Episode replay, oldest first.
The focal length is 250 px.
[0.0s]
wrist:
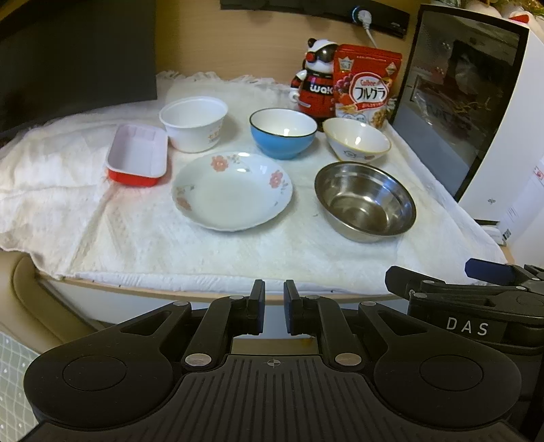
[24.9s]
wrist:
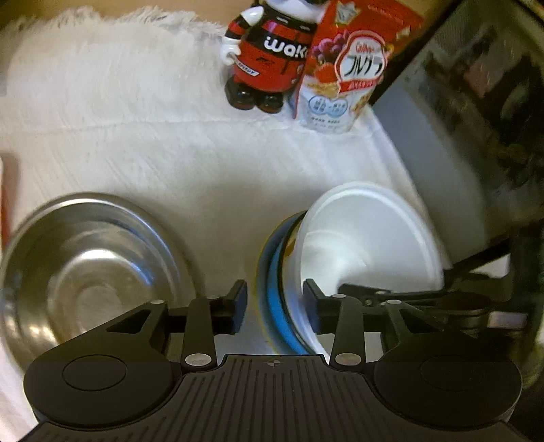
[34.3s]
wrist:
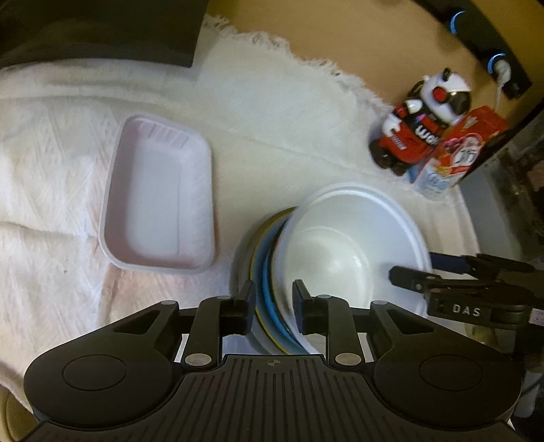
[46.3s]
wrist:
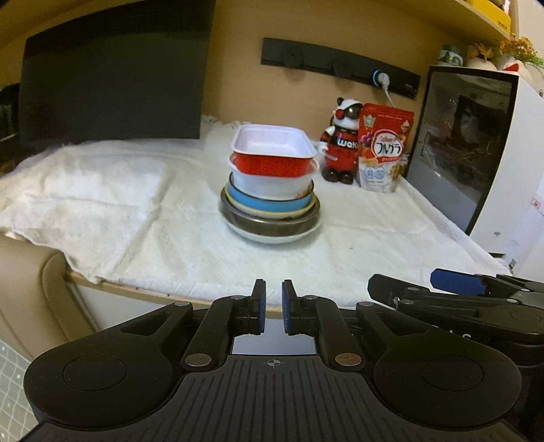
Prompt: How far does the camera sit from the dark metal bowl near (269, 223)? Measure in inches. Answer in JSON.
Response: {"answer_in": 15.0}

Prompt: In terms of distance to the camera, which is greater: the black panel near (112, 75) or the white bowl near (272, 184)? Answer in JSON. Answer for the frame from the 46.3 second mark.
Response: {"answer": "black panel"}

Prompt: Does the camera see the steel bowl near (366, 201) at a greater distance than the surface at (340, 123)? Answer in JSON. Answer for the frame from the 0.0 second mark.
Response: {"answer": false}

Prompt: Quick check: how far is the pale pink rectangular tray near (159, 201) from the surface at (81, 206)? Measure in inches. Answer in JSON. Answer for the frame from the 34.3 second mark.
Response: {"answer_in": 3.7}

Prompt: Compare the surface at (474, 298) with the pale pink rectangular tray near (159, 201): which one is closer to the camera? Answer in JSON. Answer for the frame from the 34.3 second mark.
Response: {"answer": "surface at (474, 298)"}

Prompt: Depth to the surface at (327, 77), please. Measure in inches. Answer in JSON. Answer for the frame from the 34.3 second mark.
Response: {"answer_in": 15.5}

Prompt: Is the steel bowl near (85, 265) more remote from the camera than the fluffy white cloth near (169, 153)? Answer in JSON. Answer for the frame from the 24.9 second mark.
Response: {"answer": false}

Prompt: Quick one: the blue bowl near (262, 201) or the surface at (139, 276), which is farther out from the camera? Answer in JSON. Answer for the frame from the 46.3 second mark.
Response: {"answer": "blue bowl near (262, 201)"}

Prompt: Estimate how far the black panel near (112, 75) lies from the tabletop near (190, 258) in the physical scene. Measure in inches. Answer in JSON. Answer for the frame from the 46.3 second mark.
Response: {"answer_in": 23.2}

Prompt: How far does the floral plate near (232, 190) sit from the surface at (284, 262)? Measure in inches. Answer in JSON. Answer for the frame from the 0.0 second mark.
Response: {"answer_in": 6.4}

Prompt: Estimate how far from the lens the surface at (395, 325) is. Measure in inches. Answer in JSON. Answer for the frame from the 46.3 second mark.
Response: {"answer_in": 3.0}

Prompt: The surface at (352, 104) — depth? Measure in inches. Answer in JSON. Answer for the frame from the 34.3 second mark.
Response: {"answer_in": 17.0}

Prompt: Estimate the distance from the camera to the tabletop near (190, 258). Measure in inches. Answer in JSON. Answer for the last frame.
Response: {"answer_in": 14.3}

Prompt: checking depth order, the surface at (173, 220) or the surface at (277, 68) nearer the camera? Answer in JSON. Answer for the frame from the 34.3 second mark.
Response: {"answer": "surface at (173, 220)"}

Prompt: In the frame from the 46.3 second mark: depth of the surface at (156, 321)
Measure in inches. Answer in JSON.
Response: {"answer_in": 3.1}

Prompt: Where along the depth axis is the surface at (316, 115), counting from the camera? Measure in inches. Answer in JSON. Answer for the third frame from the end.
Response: {"answer_in": 13.6}

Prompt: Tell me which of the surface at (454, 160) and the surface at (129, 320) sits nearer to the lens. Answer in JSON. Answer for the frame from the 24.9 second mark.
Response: {"answer": "surface at (129, 320)"}

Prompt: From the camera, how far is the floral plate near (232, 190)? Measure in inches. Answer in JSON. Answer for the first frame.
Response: {"answer_in": 16.7}

